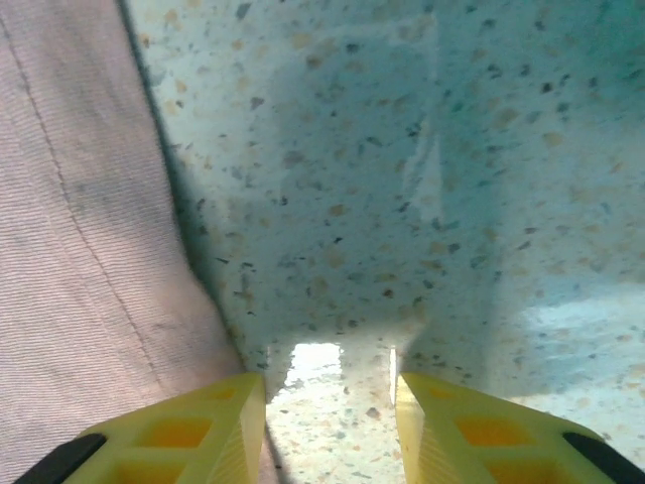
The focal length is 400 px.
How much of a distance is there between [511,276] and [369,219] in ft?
0.107

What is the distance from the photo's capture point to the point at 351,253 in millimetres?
82

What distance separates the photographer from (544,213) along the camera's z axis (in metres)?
0.077

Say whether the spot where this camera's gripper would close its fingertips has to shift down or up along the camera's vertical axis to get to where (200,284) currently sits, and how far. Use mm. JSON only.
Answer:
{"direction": "up", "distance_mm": 26}

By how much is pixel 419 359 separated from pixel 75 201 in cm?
8.1

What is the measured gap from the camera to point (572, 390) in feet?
0.298

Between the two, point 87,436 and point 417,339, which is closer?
point 87,436

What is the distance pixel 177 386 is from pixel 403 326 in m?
0.056

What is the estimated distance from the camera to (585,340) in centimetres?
8.6

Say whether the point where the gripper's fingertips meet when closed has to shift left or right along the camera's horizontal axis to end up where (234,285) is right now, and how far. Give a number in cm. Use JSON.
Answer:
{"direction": "left", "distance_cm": 2.1}

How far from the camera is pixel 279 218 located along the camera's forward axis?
80 millimetres

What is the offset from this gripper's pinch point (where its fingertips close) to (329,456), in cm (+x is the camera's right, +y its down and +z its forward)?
(0.0, 1.9, 0.7)

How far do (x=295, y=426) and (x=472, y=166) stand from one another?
7.3cm

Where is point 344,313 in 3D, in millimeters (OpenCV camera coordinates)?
(4, 15, 86)

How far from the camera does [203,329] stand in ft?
0.292

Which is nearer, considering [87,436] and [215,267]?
[87,436]

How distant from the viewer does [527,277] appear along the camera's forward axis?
82mm

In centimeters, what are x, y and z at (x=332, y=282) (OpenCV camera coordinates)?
(0.2, 0.8, 8.4)

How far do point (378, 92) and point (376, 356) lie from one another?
0.184 feet

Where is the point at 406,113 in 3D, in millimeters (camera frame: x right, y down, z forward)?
(15, -24, 72)

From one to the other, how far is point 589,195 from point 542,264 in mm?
16

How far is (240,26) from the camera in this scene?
6.9cm

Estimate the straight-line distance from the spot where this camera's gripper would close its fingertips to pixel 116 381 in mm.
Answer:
52

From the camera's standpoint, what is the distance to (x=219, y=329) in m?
0.089
